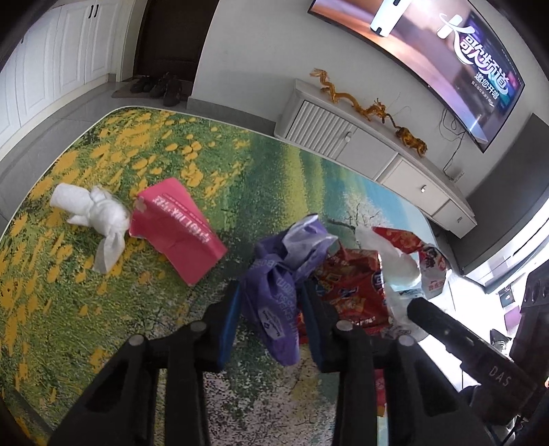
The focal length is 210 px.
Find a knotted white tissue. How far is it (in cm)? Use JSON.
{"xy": [98, 209], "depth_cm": 10.5}
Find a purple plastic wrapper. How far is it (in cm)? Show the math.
Position in the image: (288, 256)
Endpoints: (263, 342), (301, 219)
Size in the image = √((301 - 263)² + (342 - 219)²) = 129 px
True size ≈ 7.7 cm
Distance = focal length × true size / size in the image = 210 × 7.7 / 129 = 12.5 cm
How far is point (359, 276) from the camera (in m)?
0.132
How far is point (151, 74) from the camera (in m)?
1.332
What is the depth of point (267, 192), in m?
0.209
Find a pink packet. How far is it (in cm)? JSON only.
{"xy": [166, 217], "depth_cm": 11.8}
